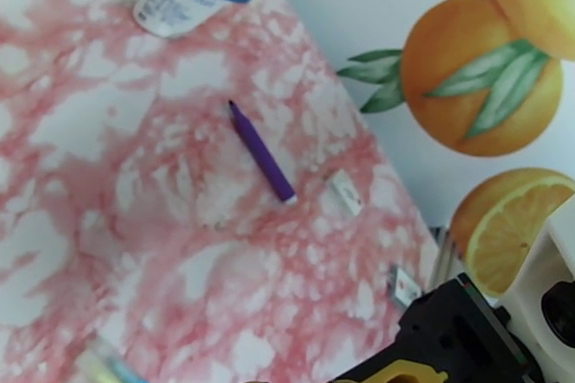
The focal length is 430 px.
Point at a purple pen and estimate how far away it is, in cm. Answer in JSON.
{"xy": [260, 150], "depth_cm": 42.6}
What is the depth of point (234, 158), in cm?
41.0
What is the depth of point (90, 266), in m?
0.266
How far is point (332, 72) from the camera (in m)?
0.621
